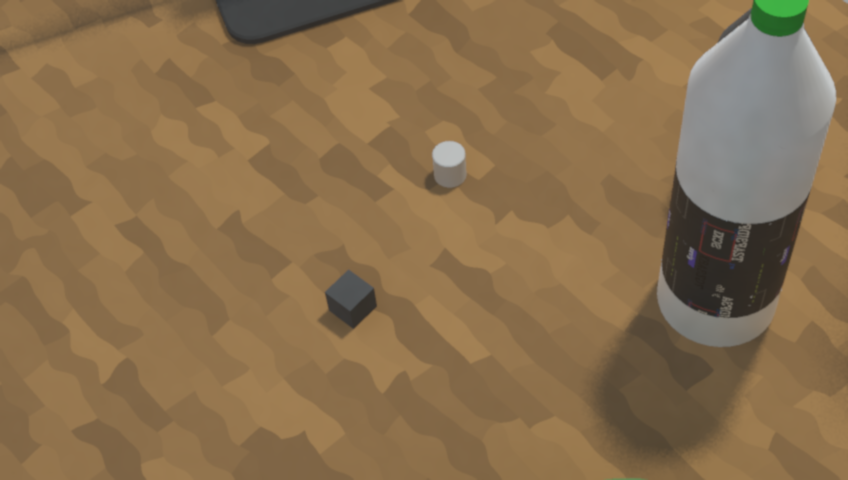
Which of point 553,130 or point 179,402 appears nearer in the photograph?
point 179,402

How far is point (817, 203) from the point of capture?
1046 mm

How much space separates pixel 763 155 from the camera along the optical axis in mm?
795

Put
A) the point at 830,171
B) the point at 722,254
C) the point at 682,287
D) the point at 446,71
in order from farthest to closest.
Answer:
1. the point at 446,71
2. the point at 830,171
3. the point at 682,287
4. the point at 722,254

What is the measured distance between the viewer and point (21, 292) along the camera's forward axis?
104.4cm

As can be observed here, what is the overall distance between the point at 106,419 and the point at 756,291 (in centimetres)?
47.2

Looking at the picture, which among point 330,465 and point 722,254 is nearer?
point 722,254

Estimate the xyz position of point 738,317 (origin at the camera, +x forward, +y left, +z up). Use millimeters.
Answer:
(945, -222, -55)

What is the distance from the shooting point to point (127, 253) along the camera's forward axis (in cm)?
105.9

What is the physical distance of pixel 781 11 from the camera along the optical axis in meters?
0.743

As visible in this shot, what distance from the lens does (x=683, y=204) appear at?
87.8 centimetres

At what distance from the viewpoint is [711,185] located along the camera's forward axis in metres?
0.836

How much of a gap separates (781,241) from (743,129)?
0.403ft

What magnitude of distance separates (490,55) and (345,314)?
11.45 inches

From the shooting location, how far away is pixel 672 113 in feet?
3.630

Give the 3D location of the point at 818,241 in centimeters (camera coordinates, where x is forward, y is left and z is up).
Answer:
(102.6, -30.2, -0.1)

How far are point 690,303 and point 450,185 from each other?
0.745 ft
